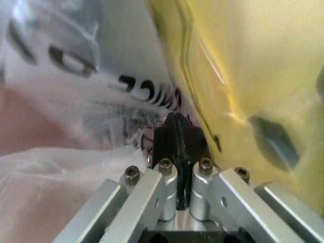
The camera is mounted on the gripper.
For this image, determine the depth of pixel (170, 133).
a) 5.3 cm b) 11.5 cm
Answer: b) 11.5 cm
